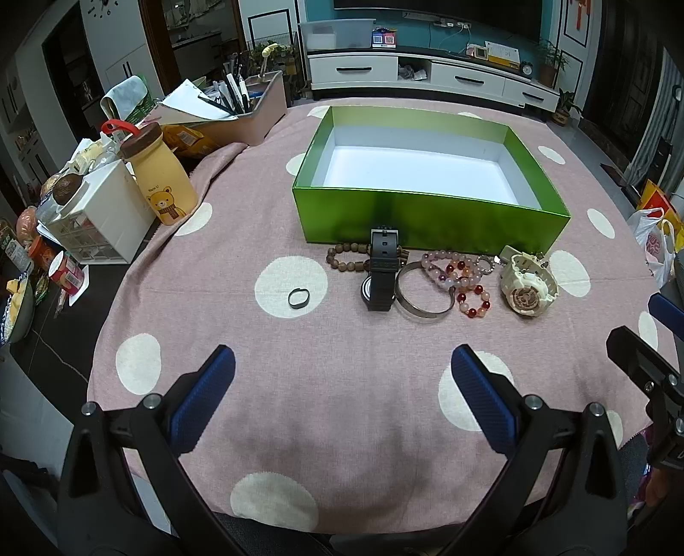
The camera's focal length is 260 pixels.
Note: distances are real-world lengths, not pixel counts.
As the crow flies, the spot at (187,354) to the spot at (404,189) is 311 millimeters.
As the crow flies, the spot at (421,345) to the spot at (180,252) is 292 millimeters.
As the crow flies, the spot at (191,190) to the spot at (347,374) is 322 millimeters.
